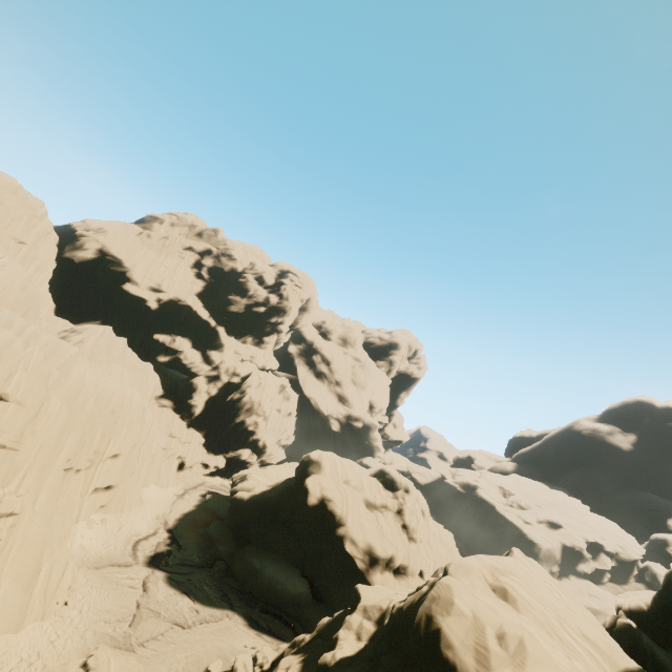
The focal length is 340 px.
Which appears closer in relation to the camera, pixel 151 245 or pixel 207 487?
pixel 207 487

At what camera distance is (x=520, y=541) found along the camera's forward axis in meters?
48.0

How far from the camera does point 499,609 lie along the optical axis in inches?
468

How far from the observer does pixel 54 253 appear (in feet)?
147

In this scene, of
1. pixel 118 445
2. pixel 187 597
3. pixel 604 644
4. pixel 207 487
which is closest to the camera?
pixel 604 644

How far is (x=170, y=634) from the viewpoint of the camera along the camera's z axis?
19.5m

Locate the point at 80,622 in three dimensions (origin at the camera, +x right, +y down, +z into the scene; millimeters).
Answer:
(-13816, 15461, 18156)

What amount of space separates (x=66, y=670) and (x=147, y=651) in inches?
185

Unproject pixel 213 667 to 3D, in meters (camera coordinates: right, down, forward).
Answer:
(-6.38, 17.28, 17.53)

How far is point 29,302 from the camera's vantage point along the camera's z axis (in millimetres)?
30984

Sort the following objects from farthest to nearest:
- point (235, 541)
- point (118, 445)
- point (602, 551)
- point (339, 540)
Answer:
point (602, 551), point (235, 541), point (118, 445), point (339, 540)

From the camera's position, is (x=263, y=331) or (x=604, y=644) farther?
(x=263, y=331)

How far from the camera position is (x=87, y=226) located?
5044 centimetres

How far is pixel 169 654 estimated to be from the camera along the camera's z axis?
18.2 metres

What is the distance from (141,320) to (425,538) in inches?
1846

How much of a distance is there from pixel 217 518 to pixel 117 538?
979 cm

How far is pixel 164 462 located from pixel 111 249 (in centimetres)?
3121

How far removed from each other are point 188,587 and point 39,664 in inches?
383

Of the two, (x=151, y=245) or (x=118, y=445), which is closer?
(x=118, y=445)

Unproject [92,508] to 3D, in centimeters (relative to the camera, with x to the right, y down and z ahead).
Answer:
(-1940, 1378, 2681)

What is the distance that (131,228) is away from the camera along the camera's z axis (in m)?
57.0

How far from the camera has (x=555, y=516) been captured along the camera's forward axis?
52.0 meters

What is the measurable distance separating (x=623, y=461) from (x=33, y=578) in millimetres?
98249
